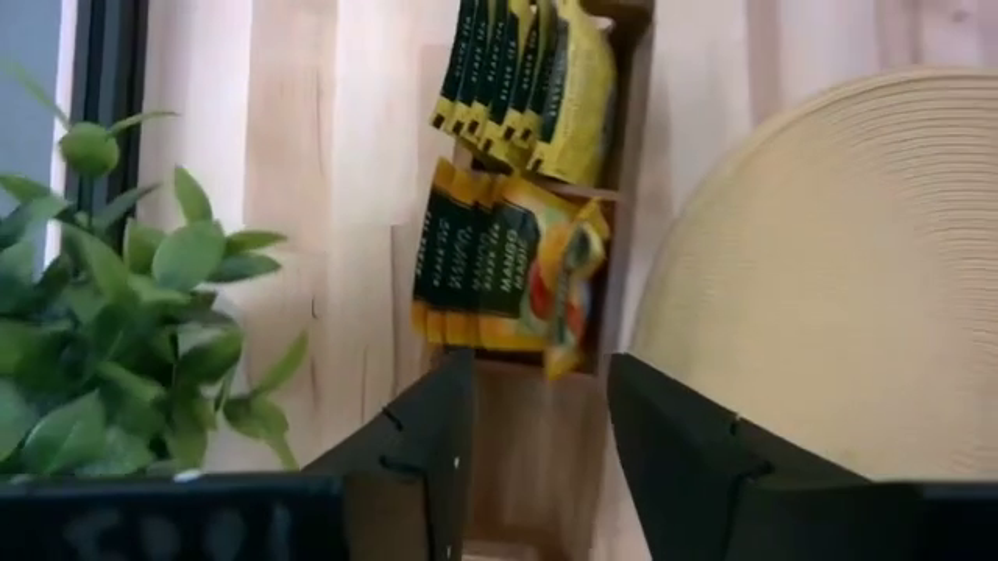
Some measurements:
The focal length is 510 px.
Q: How far left/right must the TCP travel to sit in line with the yellow tea packet located at column 573, row 251?
A: Looks like 17 millimeters right.
Q: how far do the fingers have to go forward to get to the yellow tea packet located at column 573, row 251
A: Looks like 94 millimeters.
